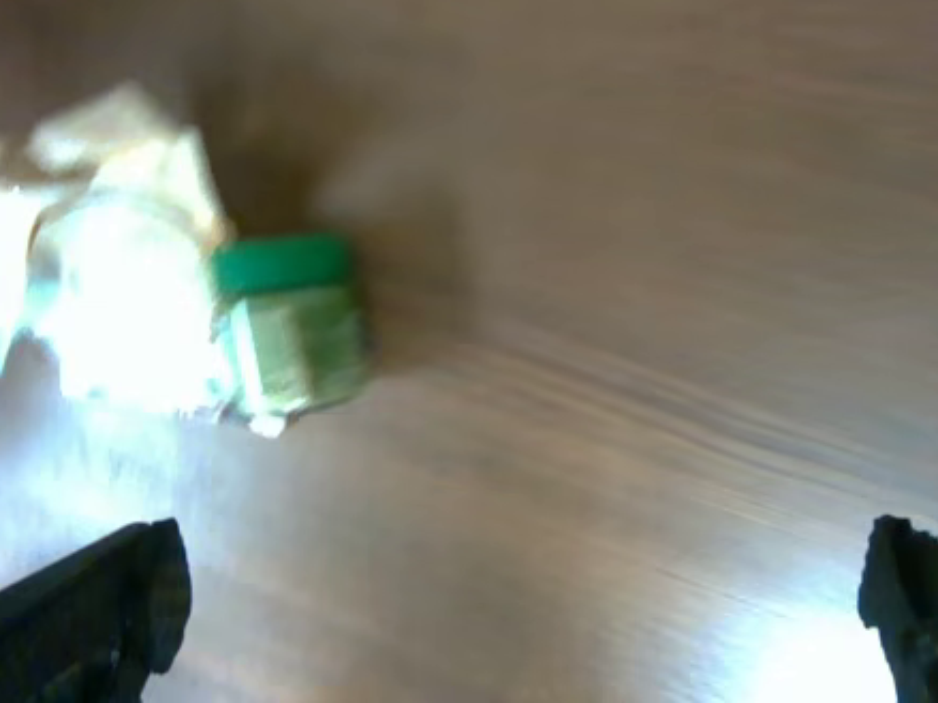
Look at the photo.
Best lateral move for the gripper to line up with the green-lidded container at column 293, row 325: left.
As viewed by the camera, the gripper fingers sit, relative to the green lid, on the right.
